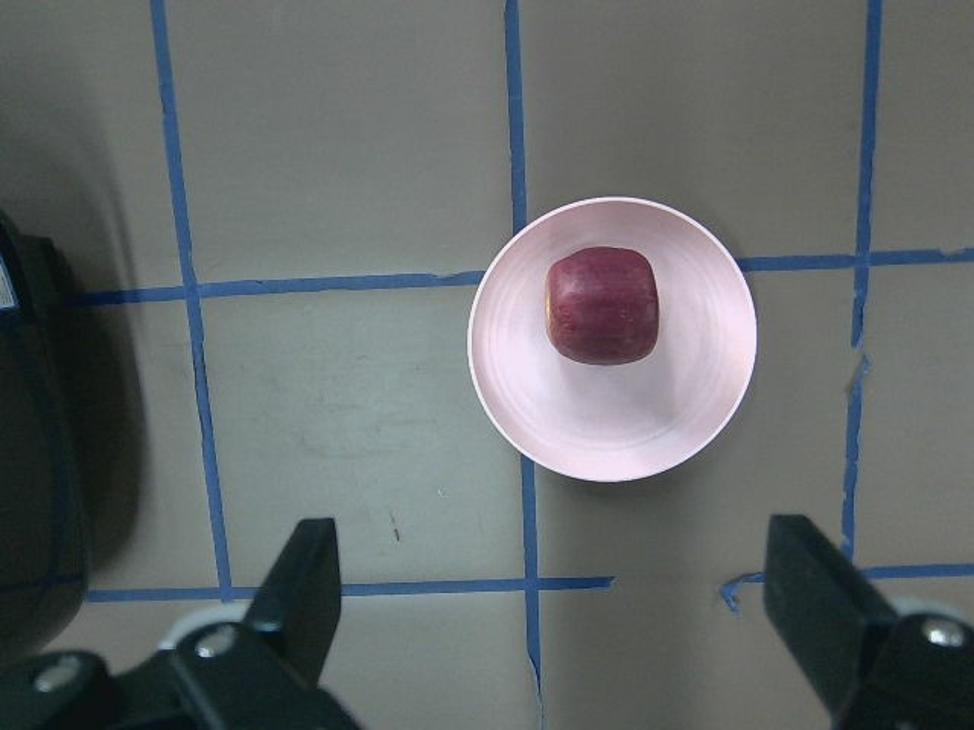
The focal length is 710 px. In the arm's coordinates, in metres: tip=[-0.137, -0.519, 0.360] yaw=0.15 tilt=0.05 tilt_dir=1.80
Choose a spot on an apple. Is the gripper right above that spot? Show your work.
Apple: at (600, 289)
Going straight down, the gripper lands at: (529, 341)
Gap right in the picture ≈ 0.042 m
Gap up in the picture ≈ 0.039 m
Picture right, in the arm's axes = (cos(yaw), sin(yaw)) = (cos(0.15), sin(0.15)) = (0.989, 0.149)
Picture up, in the arm's axes = (-sin(yaw), cos(yaw)) = (-0.149, 0.989)
Move = gap right · picture right + gap up · picture up = 0.042 · (0.989, 0.149) + 0.039 · (-0.149, 0.989) = (0.036, 0.045) m
Target = tip + move = (-0.137, -0.519) + (0.036, 0.045) = (-0.101, -0.474) m
Length of the move = √(0.036² + 0.045²) = 0.058 m
Lined up (within 0.02 m)? 0.058 ≥ 0.02, so no
